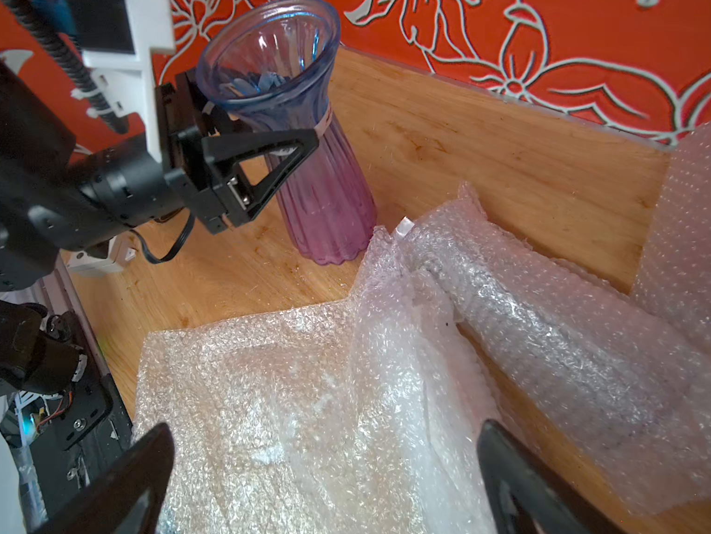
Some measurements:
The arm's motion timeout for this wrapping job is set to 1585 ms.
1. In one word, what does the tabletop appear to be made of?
Wood
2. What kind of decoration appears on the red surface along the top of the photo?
It has white and pale outlines of flowers and leaves.
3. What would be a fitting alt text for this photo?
A black robot gripper holds a vase above a table strewn with packing material.
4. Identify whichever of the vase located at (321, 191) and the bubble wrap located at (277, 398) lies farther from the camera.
the bubble wrap
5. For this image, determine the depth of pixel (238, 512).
0.315 m
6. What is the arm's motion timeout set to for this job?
The motion timeout is set to 1585 ms.
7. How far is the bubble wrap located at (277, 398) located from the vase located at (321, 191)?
0.229 m
